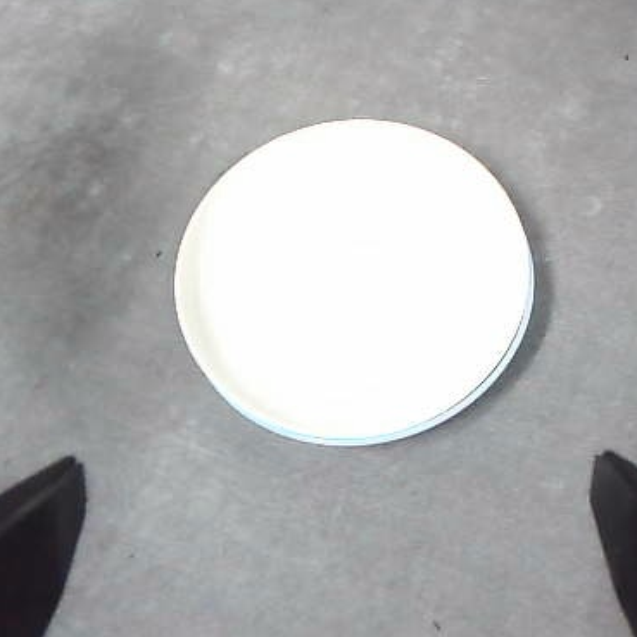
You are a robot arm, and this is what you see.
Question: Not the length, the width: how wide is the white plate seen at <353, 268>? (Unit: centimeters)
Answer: I'd put it at 20 cm.

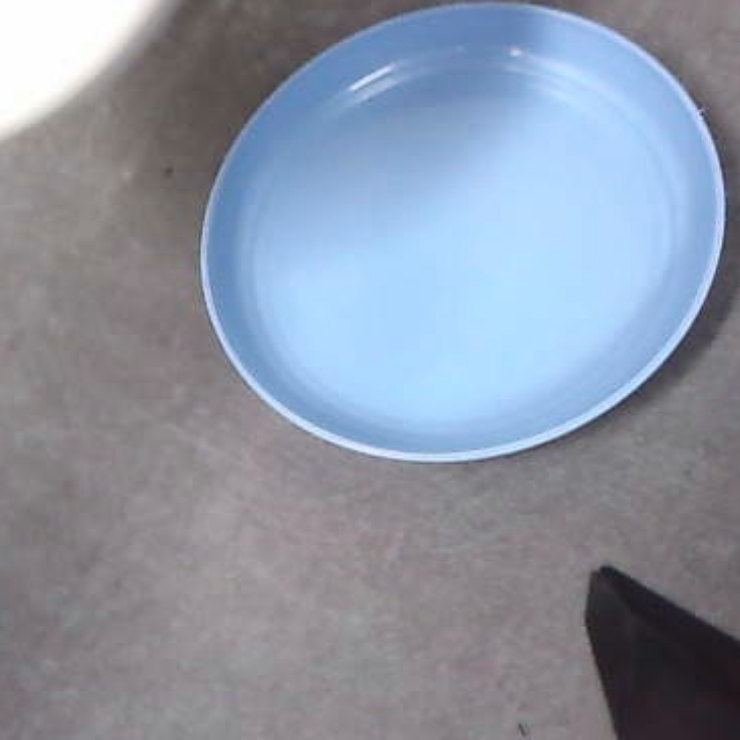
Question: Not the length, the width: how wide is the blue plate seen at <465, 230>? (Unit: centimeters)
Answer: I'd put it at 20 cm.

